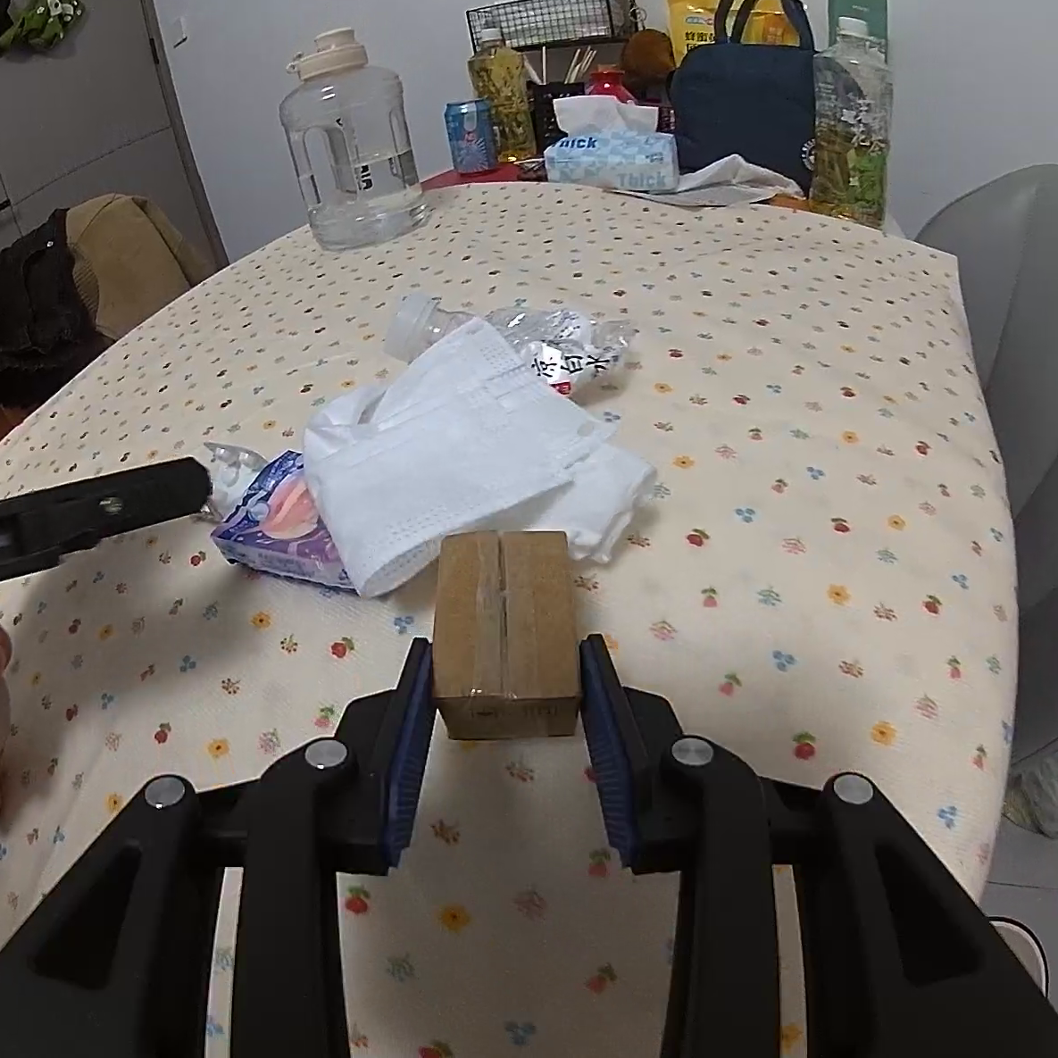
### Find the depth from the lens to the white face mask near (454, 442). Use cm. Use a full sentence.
In camera coordinates, the white face mask near (454, 442) has a depth of 17.8 cm.

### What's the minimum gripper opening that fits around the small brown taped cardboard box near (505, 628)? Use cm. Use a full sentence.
Width-wise, the small brown taped cardboard box near (505, 628) comes in at 3.2 cm.

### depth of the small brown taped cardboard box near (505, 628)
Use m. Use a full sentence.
The small brown taped cardboard box near (505, 628) lies at roughly 0.116 m from the camera.

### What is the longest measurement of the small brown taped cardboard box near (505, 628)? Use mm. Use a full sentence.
The longest measurement of the small brown taped cardboard box near (505, 628) is around 49 mm.

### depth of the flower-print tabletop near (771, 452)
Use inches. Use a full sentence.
The camera sees the flower-print tabletop near (771, 452) at a depth of 8.0 in.

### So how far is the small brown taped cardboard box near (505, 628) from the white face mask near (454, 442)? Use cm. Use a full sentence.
The 3D distance between the small brown taped cardboard box near (505, 628) and the white face mask near (454, 442) comes to 8.0 cm.

